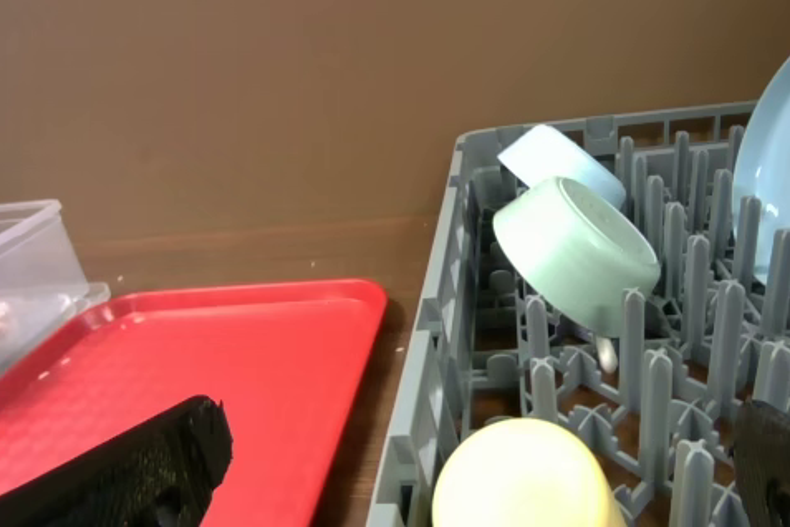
Compared with the fingertips, the yellow cup sits off to the side by 1.4 cm right.
The forward distance from the fingertips along the gripper's pointing direction to the yellow cup is 5.5 cm.
